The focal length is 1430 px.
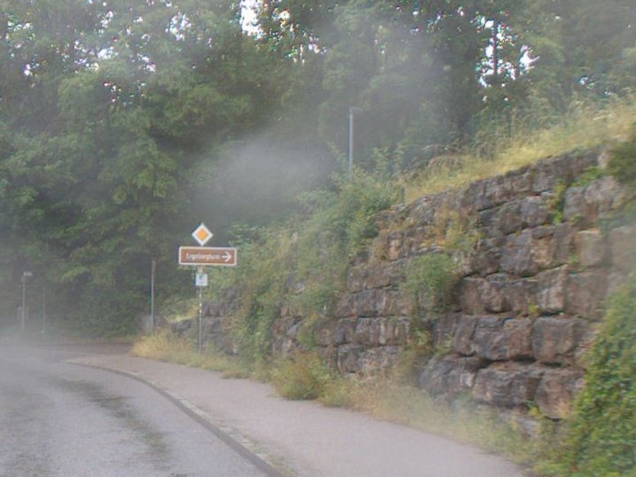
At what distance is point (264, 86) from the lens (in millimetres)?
58151

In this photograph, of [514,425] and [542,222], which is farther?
[542,222]

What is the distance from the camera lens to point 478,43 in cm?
4913

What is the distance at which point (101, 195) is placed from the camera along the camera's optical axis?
56.9 m

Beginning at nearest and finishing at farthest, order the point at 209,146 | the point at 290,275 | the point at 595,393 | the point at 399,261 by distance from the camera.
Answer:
the point at 595,393
the point at 399,261
the point at 290,275
the point at 209,146

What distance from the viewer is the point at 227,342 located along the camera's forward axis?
35.8 metres

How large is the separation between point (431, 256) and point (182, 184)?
3797 cm

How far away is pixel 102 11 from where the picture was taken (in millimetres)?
57062

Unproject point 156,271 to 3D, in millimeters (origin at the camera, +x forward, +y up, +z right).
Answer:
(54823, -1196, -6203)

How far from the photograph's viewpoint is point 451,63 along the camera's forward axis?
177ft

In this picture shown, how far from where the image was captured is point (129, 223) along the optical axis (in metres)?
54.6

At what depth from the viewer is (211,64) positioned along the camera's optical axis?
5754 centimetres

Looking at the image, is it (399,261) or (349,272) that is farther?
(349,272)

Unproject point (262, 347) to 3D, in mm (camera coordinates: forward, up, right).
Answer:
(30940, -2234, -1205)

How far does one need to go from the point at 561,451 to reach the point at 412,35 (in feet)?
126

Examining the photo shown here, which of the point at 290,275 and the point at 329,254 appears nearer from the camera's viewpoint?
the point at 329,254

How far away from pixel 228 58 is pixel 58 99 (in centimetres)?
828

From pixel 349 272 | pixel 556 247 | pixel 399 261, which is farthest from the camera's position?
pixel 349 272

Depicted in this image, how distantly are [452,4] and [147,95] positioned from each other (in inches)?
486

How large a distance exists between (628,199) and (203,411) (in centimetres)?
874

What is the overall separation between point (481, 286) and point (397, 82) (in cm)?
3150

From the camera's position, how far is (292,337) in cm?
2953

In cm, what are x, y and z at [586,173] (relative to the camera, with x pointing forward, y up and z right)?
(1545, 64, 278)
